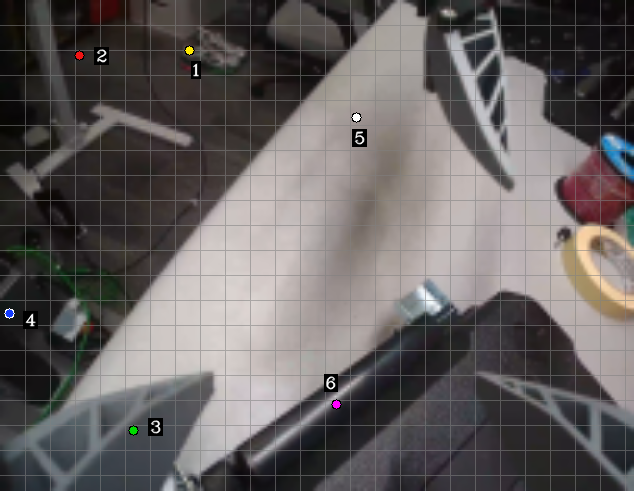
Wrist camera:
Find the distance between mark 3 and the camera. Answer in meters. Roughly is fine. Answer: Maybe 0.07 metres.
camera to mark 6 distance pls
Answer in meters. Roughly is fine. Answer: Around 0.16 metres.
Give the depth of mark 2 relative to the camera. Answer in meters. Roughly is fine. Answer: Somewhere near 1.84 metres.
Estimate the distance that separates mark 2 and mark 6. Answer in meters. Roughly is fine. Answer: Somewhere around 2.30 metres.
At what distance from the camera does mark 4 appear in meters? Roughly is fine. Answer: 0.81 metres.
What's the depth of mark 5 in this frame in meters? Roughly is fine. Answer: Looks like 0.47 metres.
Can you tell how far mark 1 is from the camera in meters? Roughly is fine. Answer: Mark 1 sits about 1.90 metres away.
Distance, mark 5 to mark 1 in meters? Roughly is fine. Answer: That's roughly 1.77 metres.
